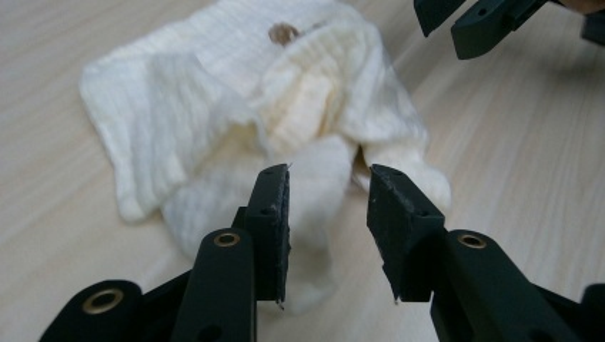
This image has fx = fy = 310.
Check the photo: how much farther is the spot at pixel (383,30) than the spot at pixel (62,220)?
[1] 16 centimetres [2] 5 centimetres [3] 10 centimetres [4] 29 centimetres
3
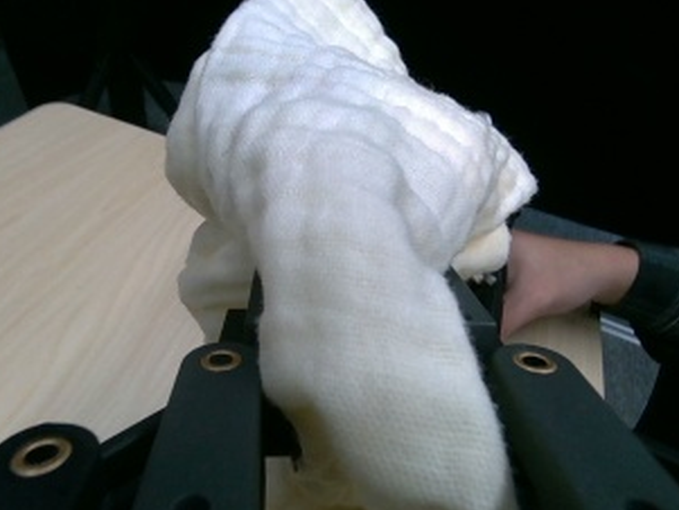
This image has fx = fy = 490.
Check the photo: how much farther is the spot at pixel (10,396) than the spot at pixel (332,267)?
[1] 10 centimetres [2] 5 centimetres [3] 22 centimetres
3
